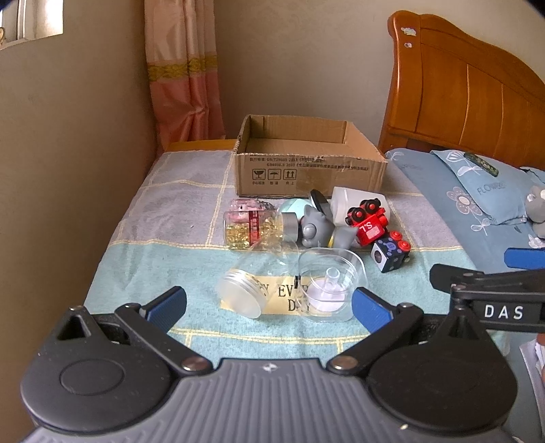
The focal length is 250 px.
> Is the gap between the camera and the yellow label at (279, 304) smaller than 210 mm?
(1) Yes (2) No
2
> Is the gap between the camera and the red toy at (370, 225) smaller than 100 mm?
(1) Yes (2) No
2
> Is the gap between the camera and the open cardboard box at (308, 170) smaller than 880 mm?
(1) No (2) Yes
2
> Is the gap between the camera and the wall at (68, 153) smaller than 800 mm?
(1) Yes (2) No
1
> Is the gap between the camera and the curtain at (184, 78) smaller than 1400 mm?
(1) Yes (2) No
1
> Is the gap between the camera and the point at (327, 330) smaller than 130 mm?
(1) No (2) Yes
1
